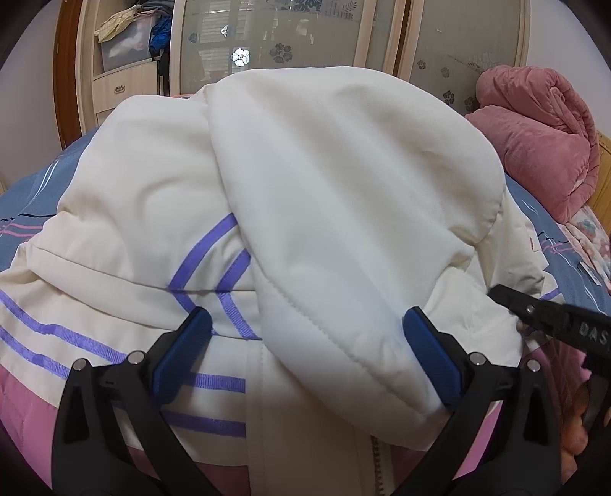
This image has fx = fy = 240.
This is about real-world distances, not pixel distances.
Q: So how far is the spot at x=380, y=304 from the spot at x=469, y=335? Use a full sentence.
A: distance from the spot at x=380, y=304 to the spot at x=469, y=335 is roughly 7.0 centimetres
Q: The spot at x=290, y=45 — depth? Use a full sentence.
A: From the viewpoint of this photo, the spot at x=290, y=45 is 66.5 centimetres away.
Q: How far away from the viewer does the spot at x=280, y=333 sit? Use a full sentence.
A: Looking through the camera, the spot at x=280, y=333 is about 9.1 centimetres away.
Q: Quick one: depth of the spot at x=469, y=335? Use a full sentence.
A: From where the picture was taken, the spot at x=469, y=335 is about 10.8 centimetres away.
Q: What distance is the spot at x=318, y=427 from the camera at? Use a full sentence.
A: From the look of it, the spot at x=318, y=427 is 7.9 centimetres from the camera.
